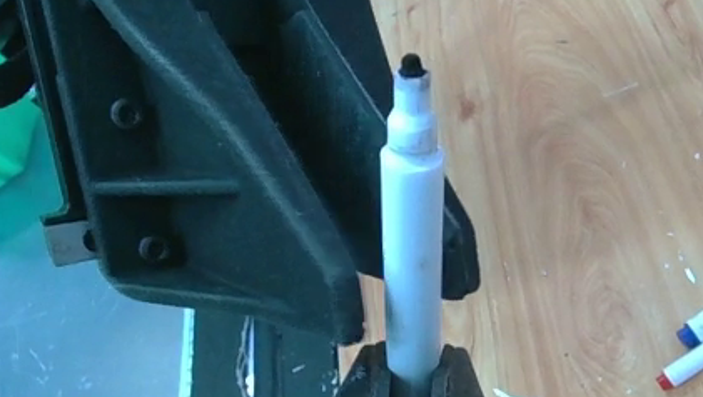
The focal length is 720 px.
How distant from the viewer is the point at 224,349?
1.630 feet

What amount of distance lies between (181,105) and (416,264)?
0.185ft

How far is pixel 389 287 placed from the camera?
0.374 feet

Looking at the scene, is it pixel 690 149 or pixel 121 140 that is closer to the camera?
pixel 121 140

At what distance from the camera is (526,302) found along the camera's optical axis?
382mm

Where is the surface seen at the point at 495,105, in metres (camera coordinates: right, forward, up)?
(0.095, 0.473, 0.060)

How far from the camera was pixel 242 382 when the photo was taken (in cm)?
46.8

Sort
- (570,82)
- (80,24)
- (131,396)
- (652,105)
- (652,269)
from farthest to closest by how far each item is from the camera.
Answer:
1. (131,396)
2. (570,82)
3. (652,105)
4. (652,269)
5. (80,24)

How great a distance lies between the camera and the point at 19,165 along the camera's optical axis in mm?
811

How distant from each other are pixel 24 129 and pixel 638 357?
2.352 ft

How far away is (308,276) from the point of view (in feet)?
0.393

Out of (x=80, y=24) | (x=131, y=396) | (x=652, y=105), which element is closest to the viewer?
(x=80, y=24)

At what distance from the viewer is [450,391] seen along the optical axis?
11.1cm

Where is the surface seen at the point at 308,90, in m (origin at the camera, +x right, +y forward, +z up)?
(-0.009, 0.165, 0.023)

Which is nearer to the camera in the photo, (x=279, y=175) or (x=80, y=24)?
(x=279, y=175)

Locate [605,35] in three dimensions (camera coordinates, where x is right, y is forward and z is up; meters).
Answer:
(0.161, 0.448, 0.103)

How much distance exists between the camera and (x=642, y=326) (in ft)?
1.106

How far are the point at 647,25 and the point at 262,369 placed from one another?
324mm

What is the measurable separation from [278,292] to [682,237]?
28.5cm

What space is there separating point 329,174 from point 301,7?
3.6 cm

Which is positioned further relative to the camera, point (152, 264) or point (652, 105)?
point (652, 105)

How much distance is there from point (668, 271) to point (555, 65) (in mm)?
170

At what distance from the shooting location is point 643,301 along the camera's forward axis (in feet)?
1.126
